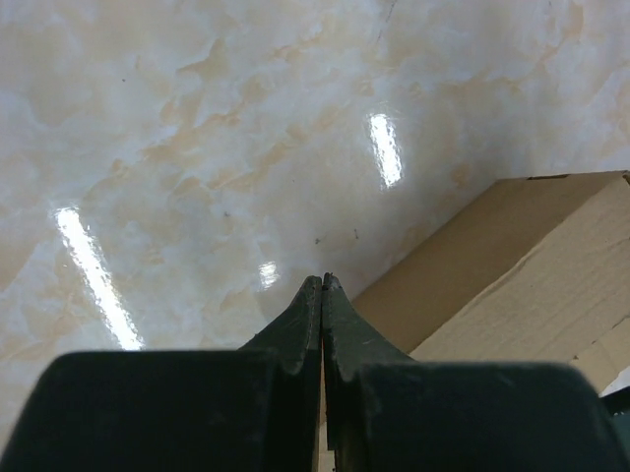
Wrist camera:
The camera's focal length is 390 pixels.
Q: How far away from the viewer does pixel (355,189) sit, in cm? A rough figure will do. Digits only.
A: 22
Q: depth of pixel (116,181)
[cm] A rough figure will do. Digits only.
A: 20
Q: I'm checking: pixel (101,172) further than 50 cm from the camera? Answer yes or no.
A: no
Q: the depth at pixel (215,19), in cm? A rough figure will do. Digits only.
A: 19
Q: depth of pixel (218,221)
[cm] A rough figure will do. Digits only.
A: 21
